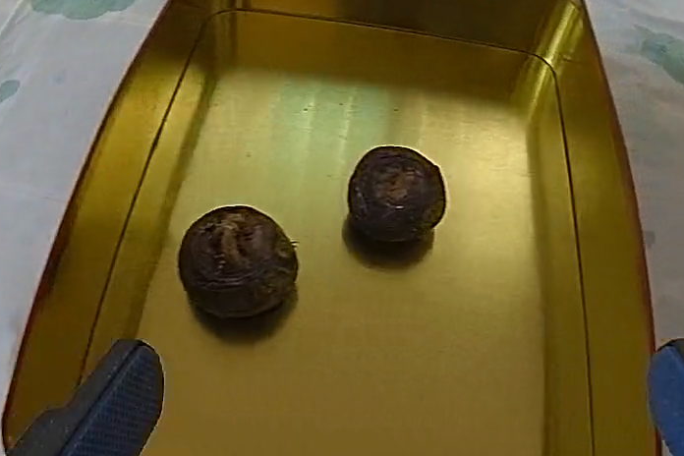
<question>Which way should I slide the picture under the crop box to centre the gold tin tray at (445, 403), left or right?</question>
<answer>left</answer>
<question>After mirroring the image left-to-right, is the gold tin tray at (445, 403) on the left or right side?</question>
<answer>left</answer>
